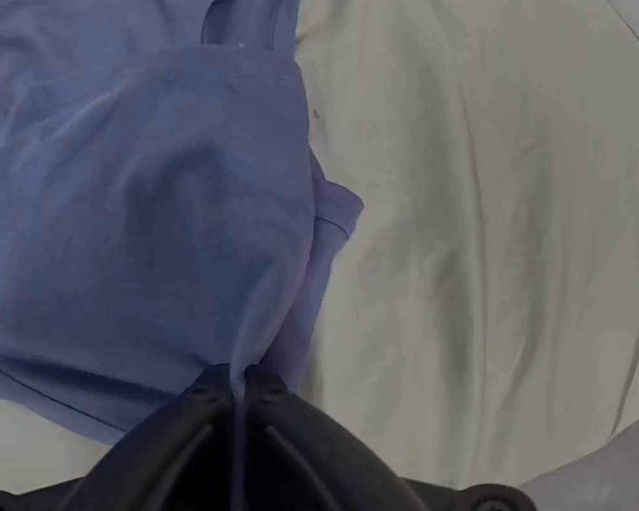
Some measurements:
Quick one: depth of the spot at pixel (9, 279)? Roughly 134 millimeters.
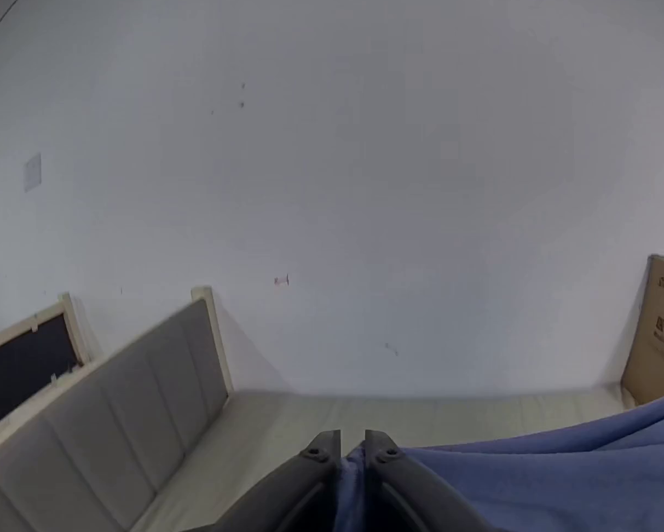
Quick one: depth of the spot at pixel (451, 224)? Roughly 817 millimeters.
